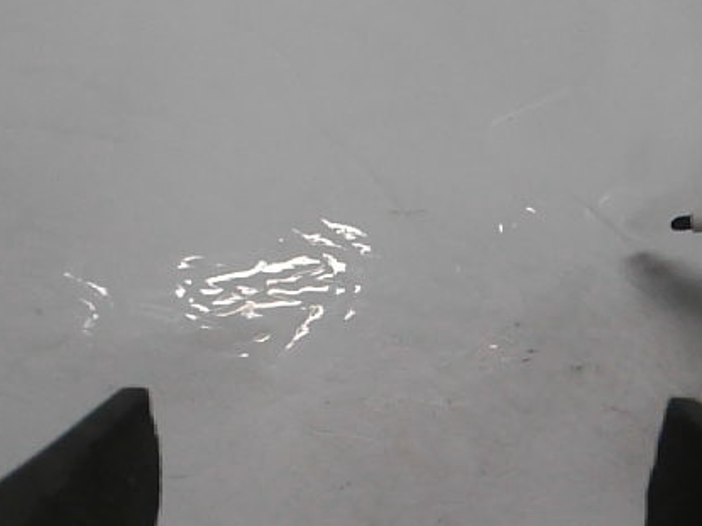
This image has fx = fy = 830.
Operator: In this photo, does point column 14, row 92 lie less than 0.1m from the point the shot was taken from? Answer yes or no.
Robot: No.
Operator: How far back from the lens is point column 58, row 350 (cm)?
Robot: 22.2cm.
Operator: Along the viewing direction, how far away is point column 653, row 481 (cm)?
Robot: Point column 653, row 481 sits about 11.3cm away.
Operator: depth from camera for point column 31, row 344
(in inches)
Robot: 8.7in.
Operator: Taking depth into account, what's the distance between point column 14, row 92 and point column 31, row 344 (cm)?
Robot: approx 6.4cm
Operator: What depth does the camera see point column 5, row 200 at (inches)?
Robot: The camera is 8.6in from point column 5, row 200.
